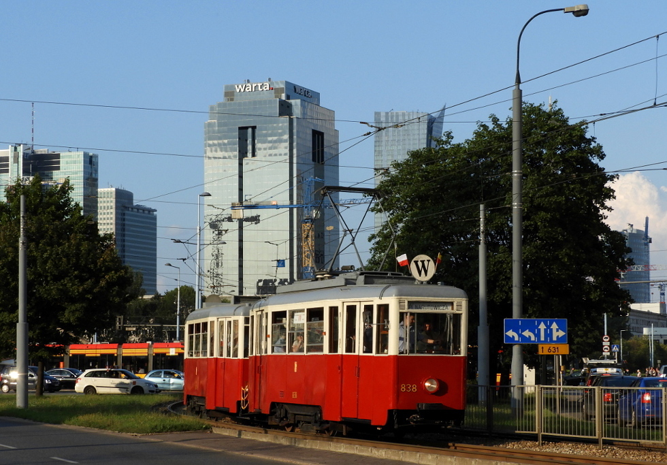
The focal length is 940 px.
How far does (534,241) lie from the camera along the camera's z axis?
3359 centimetres

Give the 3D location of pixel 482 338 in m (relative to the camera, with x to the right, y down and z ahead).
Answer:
(4.28, 3.02, 27.06)

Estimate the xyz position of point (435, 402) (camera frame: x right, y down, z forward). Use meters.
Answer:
(1.75, 2.90, 16.12)

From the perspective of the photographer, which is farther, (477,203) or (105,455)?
(477,203)

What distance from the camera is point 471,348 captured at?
38.8 meters

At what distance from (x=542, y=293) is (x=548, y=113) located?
6815 millimetres

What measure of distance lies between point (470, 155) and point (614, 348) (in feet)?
81.0

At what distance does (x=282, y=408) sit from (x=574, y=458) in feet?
22.2

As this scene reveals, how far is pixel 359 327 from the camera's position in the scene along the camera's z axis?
16641mm

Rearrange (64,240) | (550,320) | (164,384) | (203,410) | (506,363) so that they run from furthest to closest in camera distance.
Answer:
1. (164,384)
2. (506,363)
3. (64,240)
4. (203,410)
5. (550,320)

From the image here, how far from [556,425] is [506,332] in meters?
2.92

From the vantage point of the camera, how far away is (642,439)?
1542cm

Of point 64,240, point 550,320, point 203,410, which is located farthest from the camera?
point 64,240

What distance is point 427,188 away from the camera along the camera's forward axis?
3722 centimetres

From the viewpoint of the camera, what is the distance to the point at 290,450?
16344 millimetres

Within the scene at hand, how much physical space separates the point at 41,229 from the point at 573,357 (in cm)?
4999

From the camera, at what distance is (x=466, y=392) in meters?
17.5

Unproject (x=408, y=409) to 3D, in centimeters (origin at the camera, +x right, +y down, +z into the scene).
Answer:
(126, 298, 1592)

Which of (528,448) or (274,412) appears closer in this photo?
(528,448)

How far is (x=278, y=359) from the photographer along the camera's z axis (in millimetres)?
19094

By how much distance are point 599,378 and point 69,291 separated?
18104mm

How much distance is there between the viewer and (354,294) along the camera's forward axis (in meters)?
16.9
